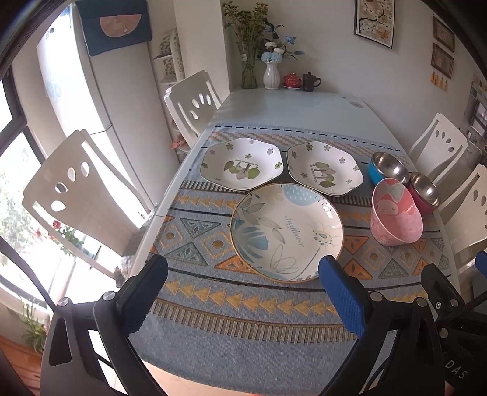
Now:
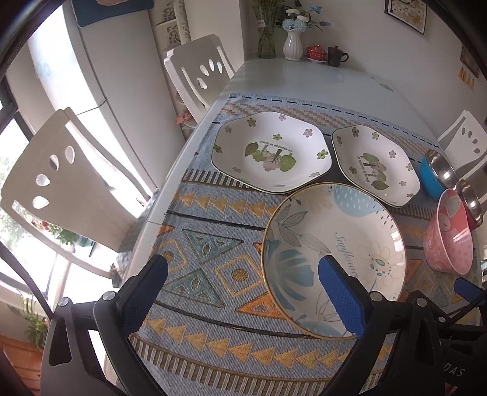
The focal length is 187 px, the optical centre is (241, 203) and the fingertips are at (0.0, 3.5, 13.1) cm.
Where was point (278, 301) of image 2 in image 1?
[244, 259]
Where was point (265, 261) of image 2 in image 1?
[233, 233]
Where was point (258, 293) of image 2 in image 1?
[230, 255]
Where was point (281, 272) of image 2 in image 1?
[245, 240]
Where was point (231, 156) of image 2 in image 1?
[214, 170]
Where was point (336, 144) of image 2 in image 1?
[290, 157]
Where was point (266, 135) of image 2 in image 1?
[240, 155]
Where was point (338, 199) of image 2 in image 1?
[288, 194]
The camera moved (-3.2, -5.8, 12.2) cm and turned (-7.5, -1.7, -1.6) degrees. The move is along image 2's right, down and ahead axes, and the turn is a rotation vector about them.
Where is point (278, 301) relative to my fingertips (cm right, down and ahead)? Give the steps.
Same point in image 1: (244, 259)
Lens distortion: too large to triangulate
Depth ≈ 16.9 cm
Right of the camera ≈ 3.8 cm
Down from the camera ≈ 10.0 cm
Offset = (right, down, depth) − fingertips = (3.8, 10.0, 16.9) − (0.0, 3.5, 13.1) = (3.8, 6.5, 3.8) cm
Would the fingertips close on that exact spot? no
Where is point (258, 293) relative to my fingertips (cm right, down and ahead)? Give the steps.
Same point in image 1: (230, 255)
Lens distortion: too large to triangulate
Depth ≈ 20.3 cm
Right of the camera ≈ 2.0 cm
Down from the camera ≈ 10.6 cm
Offset = (right, down, depth) − fingertips = (2.0, 10.6, 20.3) − (0.0, 3.5, 13.1) = (2.0, 7.1, 7.2) cm
Would the fingertips close on that exact spot? no
